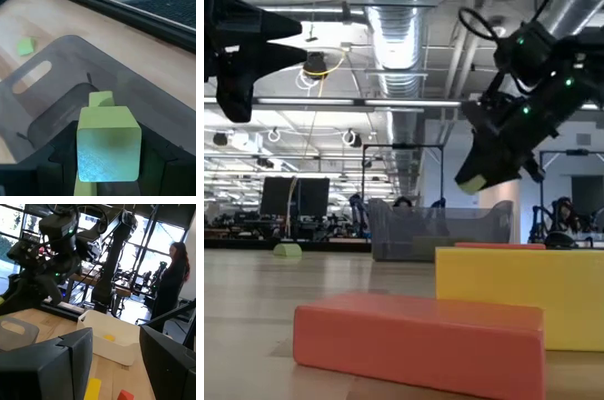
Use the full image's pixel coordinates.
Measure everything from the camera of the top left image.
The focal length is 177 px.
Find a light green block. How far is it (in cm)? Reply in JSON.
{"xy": [109, 142], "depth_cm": 8.2}
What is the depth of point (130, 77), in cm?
24.9
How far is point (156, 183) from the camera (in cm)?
6.8
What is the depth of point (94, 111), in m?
0.102
